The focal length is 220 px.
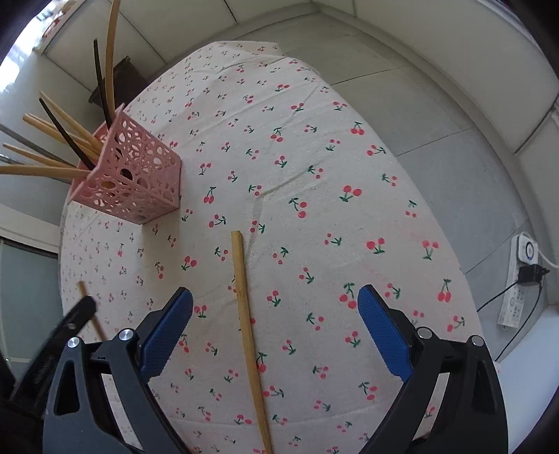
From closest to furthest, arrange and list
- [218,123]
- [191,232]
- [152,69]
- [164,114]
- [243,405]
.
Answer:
[243,405] < [191,232] < [218,123] < [164,114] < [152,69]

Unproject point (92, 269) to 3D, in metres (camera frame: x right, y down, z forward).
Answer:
(-0.286, 0.060, 0.242)

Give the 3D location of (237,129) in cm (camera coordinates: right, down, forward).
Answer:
(-4.0, -10.8, 20.9)

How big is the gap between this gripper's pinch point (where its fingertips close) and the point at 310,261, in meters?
0.04

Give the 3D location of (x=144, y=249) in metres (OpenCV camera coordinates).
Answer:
(-0.148, 0.021, 0.210)

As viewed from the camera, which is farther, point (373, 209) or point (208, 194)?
point (208, 194)

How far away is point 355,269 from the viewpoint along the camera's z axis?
14.4 cm

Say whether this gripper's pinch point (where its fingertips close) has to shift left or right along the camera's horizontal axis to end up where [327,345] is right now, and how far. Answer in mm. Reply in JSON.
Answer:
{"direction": "right", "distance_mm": 36}

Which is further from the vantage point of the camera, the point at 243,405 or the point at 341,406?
the point at 243,405

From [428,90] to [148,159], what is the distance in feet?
2.36

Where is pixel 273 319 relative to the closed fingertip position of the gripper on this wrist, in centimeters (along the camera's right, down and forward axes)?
(-0.3, 3.0, 2.3)

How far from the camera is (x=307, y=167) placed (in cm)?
17.4

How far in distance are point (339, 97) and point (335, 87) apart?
16.84 inches

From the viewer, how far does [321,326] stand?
0.14 m

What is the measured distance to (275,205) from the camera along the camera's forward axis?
0.17m

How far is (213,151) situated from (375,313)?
0.21 metres

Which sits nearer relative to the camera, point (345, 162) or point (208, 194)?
point (345, 162)

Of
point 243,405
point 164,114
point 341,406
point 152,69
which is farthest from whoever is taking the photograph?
point 152,69

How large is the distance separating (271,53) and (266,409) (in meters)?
0.50

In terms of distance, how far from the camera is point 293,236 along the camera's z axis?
16.4cm

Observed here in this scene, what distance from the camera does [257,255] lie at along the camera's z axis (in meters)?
0.17

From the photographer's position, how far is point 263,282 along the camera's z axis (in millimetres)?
162

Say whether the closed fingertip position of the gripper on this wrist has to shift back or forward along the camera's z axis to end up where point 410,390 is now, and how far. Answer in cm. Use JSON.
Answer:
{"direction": "back", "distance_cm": 8.9}

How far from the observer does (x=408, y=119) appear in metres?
0.42

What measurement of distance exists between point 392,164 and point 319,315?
133mm

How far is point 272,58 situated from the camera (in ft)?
0.77
